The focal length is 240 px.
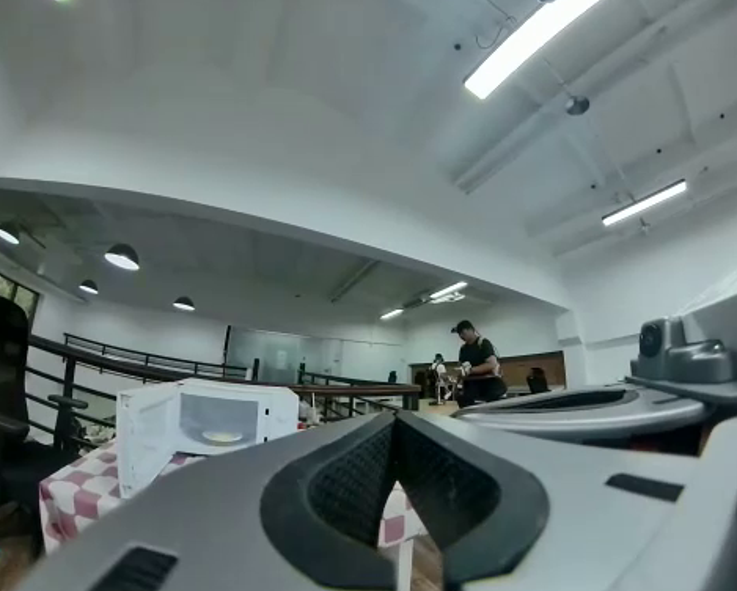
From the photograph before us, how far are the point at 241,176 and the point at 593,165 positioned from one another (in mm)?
3846

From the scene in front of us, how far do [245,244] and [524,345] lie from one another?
234.21 inches

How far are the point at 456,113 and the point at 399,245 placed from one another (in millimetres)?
1613

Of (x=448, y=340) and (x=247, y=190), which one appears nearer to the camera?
(x=247, y=190)

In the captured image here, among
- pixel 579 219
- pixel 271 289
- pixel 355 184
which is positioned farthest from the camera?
pixel 271 289

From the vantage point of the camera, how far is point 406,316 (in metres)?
7.175

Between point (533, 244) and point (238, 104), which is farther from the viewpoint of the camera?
point (533, 244)

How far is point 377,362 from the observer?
19.990 ft

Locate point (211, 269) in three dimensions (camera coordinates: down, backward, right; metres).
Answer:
(-0.628, -5.331, -3.879)

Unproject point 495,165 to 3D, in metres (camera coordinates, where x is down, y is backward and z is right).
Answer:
(-1.504, -2.301, 1.443)

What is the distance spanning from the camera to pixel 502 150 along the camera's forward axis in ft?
7.006

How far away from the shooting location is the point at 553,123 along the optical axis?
1602 millimetres

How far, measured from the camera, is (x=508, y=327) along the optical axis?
468.2 centimetres

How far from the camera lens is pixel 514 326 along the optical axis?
4562 millimetres

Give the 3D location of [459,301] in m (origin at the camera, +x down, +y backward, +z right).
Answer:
(0.147, -5.884, 2.362)

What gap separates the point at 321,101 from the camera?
2161 mm

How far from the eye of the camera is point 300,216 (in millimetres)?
1821

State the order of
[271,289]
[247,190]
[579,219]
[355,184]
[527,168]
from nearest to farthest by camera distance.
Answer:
[247,190]
[355,184]
[527,168]
[579,219]
[271,289]

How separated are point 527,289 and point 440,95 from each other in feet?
8.715

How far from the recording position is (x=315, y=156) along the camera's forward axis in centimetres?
205.4

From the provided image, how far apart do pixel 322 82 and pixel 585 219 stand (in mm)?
4112

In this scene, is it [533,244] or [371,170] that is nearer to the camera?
[371,170]

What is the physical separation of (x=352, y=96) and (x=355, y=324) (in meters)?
5.094
